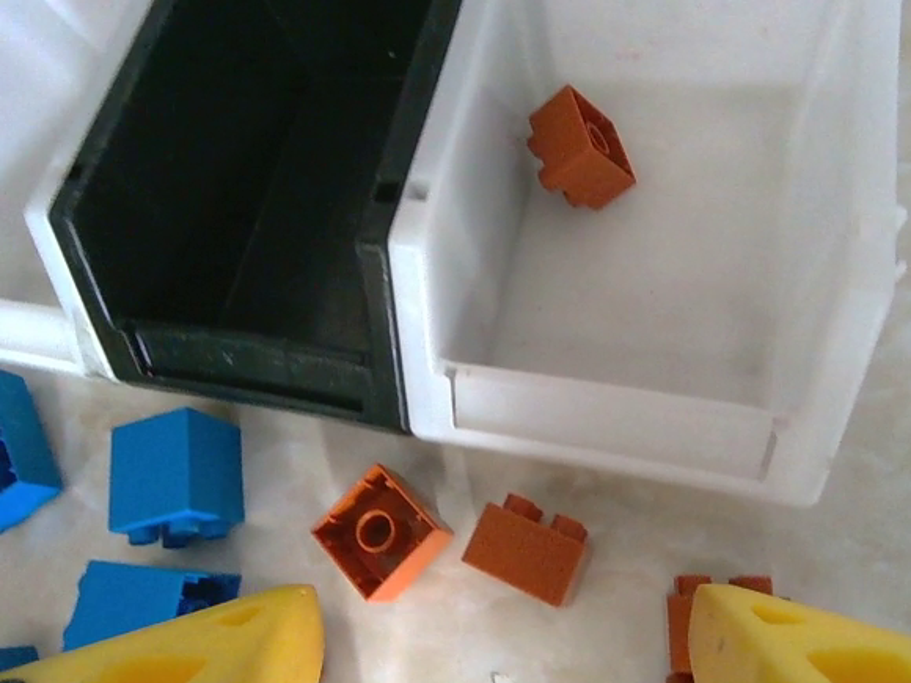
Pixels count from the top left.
If you slide a sheet of paper up over the printed photo from its bottom edge, which of the loose orange bricks at (377, 529) or the binned orange brick at (581, 145) gets hidden first?
(1) the loose orange bricks
(2) the binned orange brick
-> (1)
Printed on a clear overhead transparency and flipped over, which side of the loose orange bricks at (377, 529) would the binned orange brick at (581, 145) show up on, right or left?
(1) left
(2) right
-> (1)
Pushing the loose orange bricks at (377, 529) away from the binned orange brick at (581, 145): right or left, camera view?
(1) left
(2) right
-> (1)
